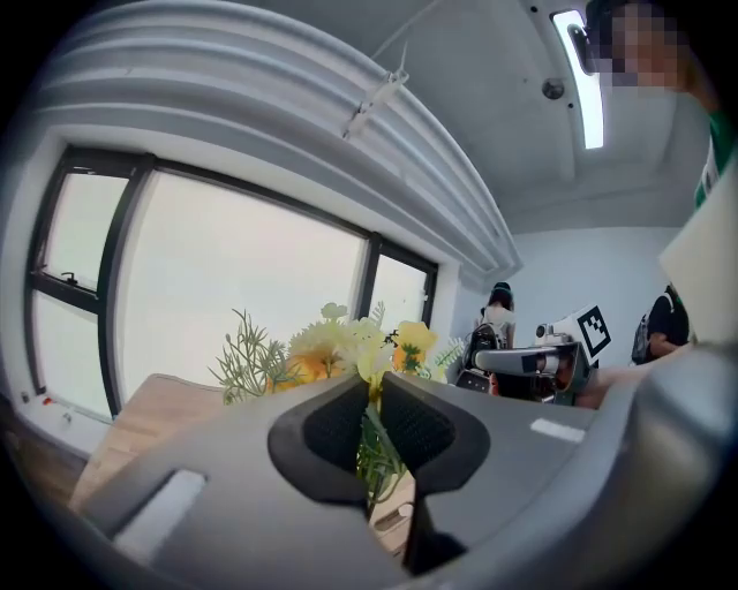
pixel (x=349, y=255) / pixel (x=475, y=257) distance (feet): 5.4
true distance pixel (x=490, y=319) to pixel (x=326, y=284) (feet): 4.7
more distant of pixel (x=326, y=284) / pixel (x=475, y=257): pixel (x=475, y=257)
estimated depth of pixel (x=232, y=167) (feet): 2.2
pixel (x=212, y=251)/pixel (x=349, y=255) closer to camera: pixel (x=212, y=251)
